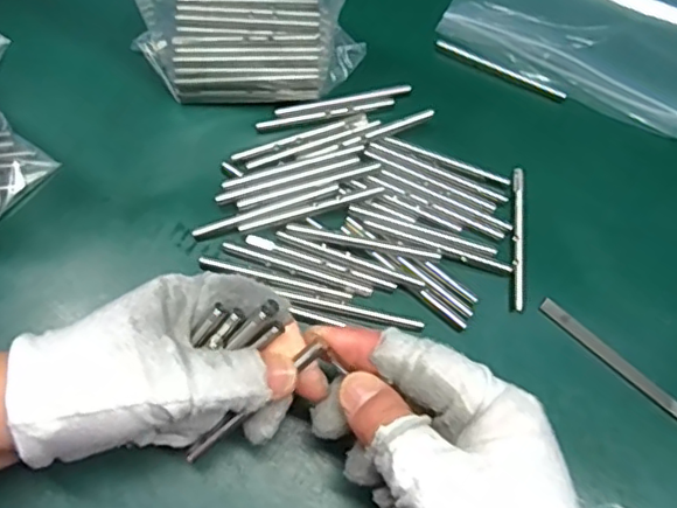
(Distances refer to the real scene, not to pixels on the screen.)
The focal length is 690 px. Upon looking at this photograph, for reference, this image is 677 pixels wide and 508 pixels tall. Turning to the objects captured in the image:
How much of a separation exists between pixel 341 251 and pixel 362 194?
0.110 feet

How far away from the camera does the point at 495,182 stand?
37.8 centimetres

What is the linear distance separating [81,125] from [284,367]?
199 millimetres

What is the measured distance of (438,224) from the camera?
36.5 centimetres

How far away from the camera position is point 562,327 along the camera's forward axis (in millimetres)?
360

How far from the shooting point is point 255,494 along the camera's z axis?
0.320m

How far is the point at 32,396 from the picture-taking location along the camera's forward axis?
0.256 m

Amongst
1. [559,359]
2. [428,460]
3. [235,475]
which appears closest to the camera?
[428,460]

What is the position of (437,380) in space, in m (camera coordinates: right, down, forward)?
(0.036, 0.046, 0.265)

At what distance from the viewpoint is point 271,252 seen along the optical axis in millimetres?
355

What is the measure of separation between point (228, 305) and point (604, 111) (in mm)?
251

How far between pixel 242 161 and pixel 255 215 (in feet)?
0.114

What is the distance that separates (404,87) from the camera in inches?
15.44

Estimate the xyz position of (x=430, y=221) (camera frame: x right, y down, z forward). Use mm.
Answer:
(47, -18, 366)

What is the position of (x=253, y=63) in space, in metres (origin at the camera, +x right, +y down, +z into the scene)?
(-0.046, -0.103, 0.364)

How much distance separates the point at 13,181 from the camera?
1.161 ft

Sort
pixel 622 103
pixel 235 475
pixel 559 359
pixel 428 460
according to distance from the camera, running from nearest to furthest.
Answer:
pixel 428 460
pixel 235 475
pixel 559 359
pixel 622 103

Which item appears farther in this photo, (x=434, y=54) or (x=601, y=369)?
(x=434, y=54)

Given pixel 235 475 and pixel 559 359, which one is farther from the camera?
pixel 559 359

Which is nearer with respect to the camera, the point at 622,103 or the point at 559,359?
the point at 559,359

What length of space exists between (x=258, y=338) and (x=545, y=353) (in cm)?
15.6

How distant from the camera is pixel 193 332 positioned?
27.7 cm

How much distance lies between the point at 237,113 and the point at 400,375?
7.17 inches
